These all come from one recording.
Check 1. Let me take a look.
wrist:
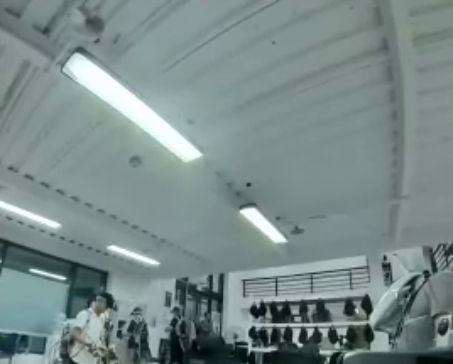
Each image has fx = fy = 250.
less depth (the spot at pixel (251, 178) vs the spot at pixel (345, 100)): the spot at pixel (345, 100)
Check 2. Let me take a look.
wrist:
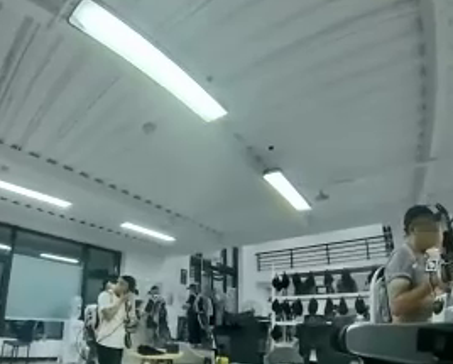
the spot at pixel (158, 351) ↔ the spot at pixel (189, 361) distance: 0.58 m
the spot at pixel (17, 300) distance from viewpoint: 3.16 m
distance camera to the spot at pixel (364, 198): 4.22 m
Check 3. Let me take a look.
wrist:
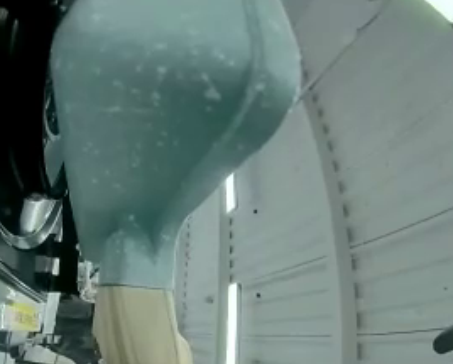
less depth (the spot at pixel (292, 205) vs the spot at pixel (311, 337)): the spot at pixel (311, 337)
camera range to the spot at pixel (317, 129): 2.87 m
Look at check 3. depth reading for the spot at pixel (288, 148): 3.36 m
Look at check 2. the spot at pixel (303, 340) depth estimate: 3.24 m
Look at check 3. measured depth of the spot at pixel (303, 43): 3.57 m
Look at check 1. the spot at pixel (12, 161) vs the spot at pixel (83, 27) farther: the spot at pixel (12, 161)
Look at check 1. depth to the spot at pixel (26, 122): 2.06 m
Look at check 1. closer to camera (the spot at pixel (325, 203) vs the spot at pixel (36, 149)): the spot at pixel (36, 149)
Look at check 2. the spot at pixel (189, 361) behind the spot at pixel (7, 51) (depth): 0.85 m
